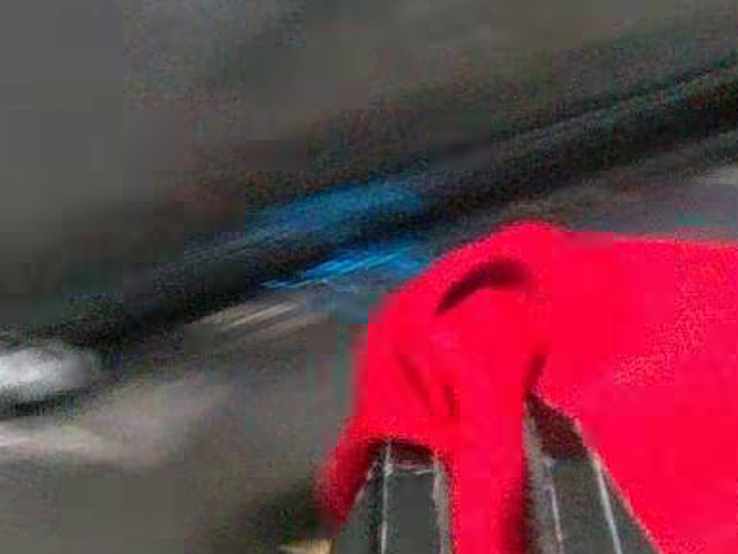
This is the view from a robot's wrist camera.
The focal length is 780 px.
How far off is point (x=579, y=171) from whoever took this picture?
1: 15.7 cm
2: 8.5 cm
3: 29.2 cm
3
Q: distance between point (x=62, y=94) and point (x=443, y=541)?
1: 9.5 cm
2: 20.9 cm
2
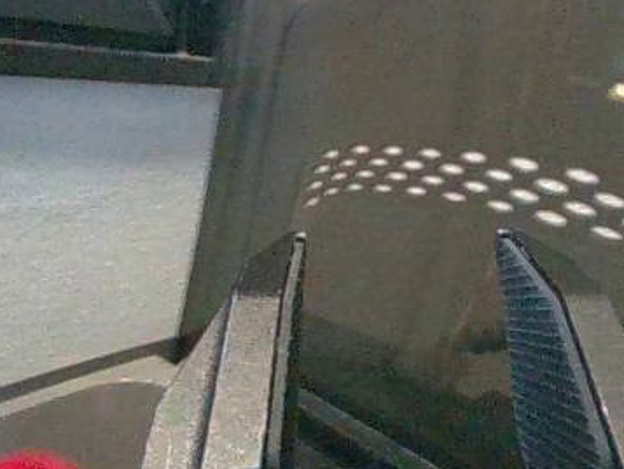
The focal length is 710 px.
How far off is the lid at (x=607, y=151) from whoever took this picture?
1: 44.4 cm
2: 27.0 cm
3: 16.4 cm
2
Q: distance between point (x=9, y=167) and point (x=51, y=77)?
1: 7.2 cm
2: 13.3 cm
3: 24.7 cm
1
